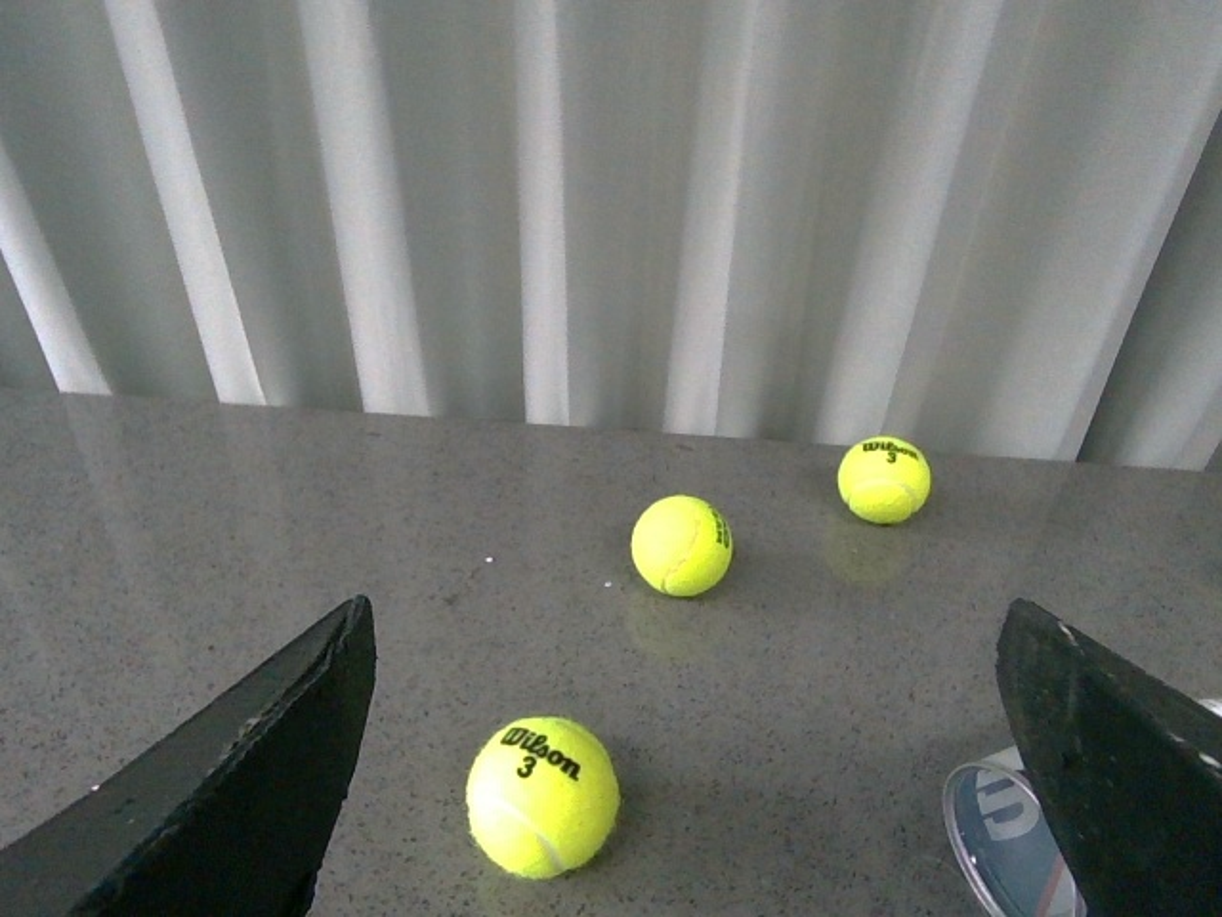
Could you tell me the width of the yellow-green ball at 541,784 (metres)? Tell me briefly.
The width across the yellow-green ball at 541,784 works out to 0.07 meters.
